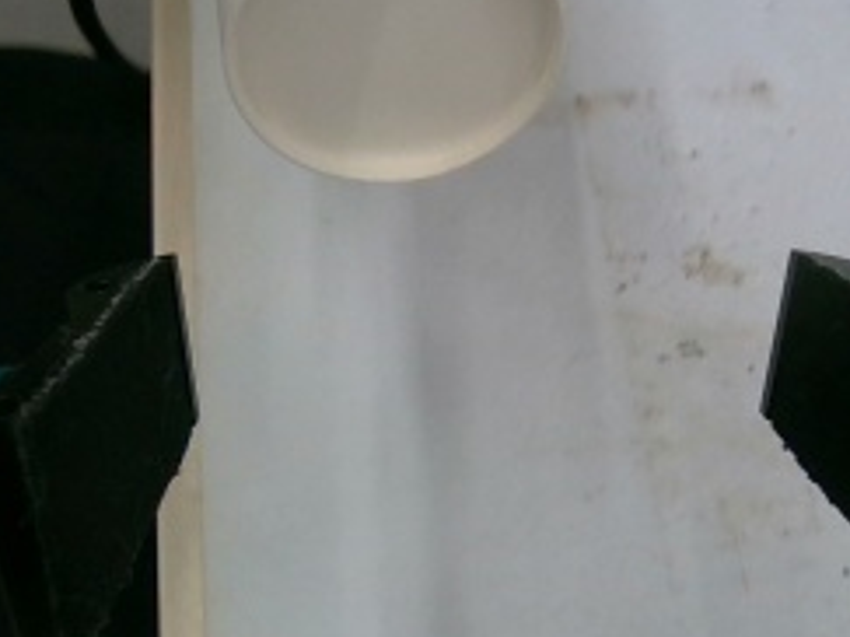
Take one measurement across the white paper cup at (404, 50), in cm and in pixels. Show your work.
Real span ≈ 5.3 cm
Edge pixels: (225, 50), (561, 50)
Span in pixels = 561 − 225 = 336 px
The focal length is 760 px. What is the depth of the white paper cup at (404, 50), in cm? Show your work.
Depth = focal length × real span / span in pixels = 760 × 5.3 / 336 = 12.0 cm
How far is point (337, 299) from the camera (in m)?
0.256
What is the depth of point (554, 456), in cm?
24.4
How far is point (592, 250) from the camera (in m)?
0.264
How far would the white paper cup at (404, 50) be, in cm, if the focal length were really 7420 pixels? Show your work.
Depth = focal length × real span / span in pixels = 7420 × 5.3 / 336 = 117.0 cm
